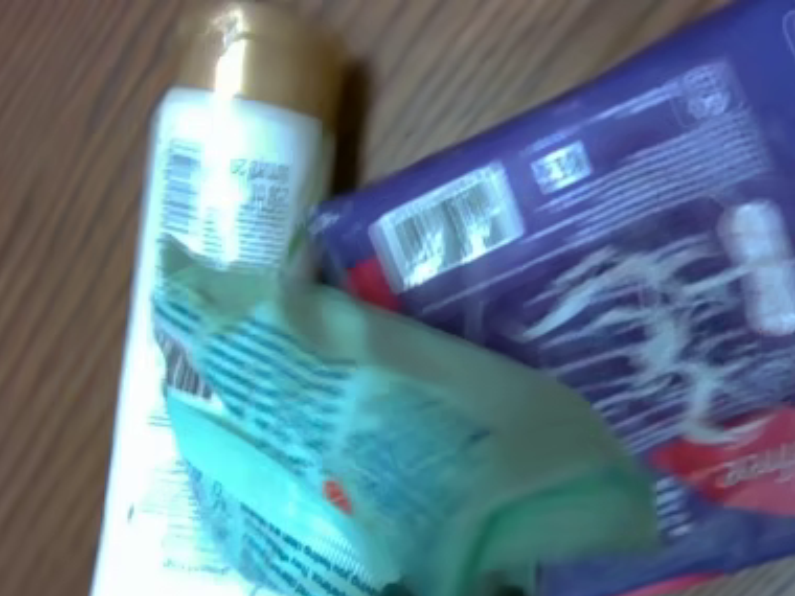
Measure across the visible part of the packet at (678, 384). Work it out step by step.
Actual span: about 13.0 cm
Endpoints: (557, 99), (754, 563)
Span in pixels = sqrt((754 - 557)^2 + (563 - 99)^2) = 504 px
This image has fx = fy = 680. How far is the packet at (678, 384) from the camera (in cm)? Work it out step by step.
Distance from the camera = focal length * actual span / span in pixels = 680 * 13.0 / 504 = 17.5 cm
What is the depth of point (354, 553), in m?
0.105
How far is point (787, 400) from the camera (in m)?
0.169
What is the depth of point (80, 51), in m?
0.235
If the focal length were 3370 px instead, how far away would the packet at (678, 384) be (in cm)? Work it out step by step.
Distance from the camera = focal length * actual span / span in pixels = 3370 * 13.0 / 504 = 86.9 cm
